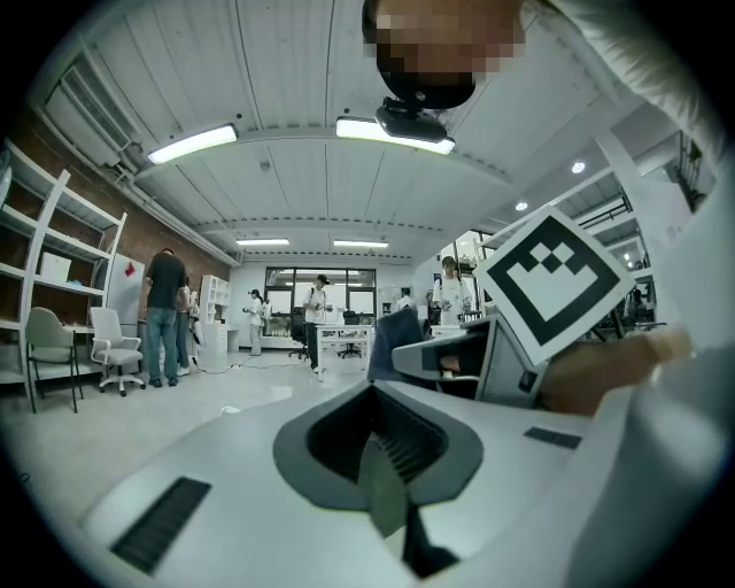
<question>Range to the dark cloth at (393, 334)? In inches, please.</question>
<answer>7.1 inches</answer>
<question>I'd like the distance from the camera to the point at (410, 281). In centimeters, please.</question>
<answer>543.5 centimeters</answer>
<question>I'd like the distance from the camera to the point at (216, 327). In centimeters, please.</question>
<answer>315.7 centimeters</answer>
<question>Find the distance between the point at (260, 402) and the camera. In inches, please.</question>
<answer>58.8 inches</answer>
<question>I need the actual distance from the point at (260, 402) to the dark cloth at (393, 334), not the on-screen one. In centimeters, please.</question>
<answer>210.0 centimeters</answer>
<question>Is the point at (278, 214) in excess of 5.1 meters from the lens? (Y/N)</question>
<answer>N</answer>
